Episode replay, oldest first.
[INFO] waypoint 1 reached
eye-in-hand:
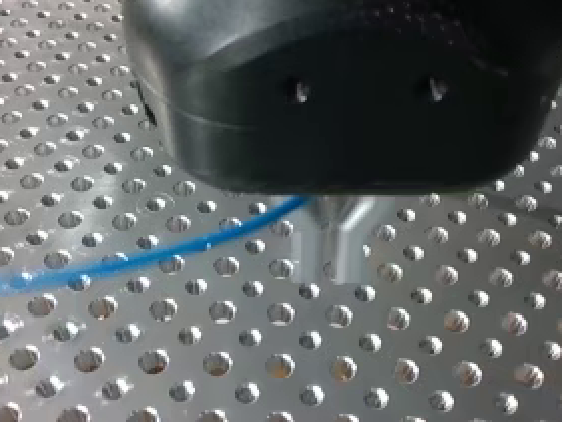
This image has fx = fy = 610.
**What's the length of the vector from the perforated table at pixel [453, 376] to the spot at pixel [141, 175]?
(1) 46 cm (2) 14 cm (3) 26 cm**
2

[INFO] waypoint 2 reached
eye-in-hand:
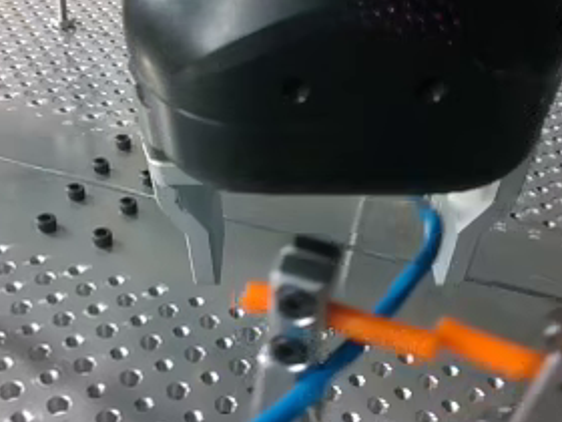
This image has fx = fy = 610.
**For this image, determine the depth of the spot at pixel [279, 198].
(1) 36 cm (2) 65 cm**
1

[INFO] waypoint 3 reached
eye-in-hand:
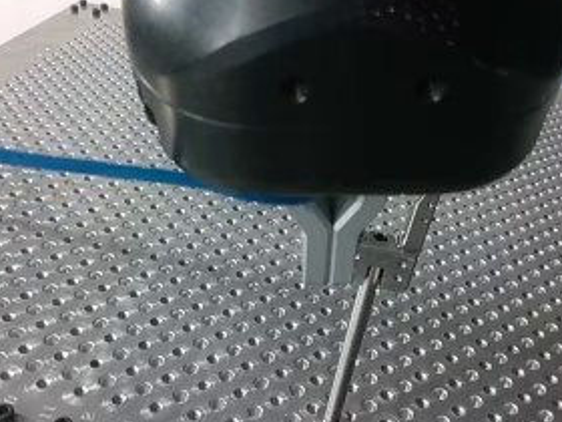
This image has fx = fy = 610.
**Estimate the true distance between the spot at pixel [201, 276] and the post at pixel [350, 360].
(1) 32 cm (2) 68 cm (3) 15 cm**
3

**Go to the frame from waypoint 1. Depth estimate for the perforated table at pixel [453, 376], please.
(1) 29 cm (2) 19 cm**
2

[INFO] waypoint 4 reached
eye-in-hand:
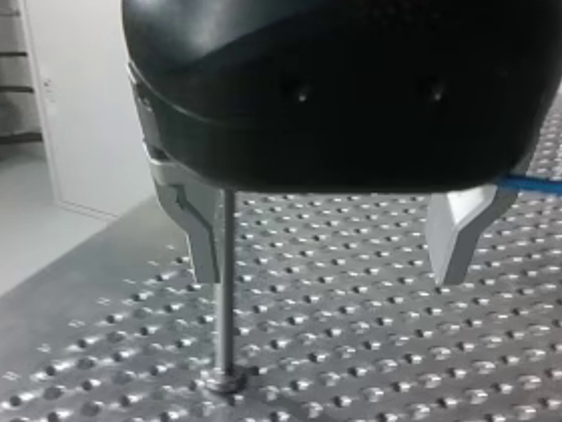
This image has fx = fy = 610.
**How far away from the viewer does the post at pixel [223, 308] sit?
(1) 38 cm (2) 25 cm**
2

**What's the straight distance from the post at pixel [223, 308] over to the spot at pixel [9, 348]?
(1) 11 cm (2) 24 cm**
1

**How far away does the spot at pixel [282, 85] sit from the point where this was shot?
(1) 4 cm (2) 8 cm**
2

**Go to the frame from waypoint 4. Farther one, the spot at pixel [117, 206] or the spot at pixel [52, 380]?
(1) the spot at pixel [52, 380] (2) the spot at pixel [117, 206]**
2

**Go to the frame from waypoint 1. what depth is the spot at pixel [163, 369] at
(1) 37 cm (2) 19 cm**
2

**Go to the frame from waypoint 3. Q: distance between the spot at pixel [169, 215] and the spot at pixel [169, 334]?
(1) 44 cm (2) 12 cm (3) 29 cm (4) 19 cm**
2

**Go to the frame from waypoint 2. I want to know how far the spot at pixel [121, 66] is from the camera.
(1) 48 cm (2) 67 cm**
1

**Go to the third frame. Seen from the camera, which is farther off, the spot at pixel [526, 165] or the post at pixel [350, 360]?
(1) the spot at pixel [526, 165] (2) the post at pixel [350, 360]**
1

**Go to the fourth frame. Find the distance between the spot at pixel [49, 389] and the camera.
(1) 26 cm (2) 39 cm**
1

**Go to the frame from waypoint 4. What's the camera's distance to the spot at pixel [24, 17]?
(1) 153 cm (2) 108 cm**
1

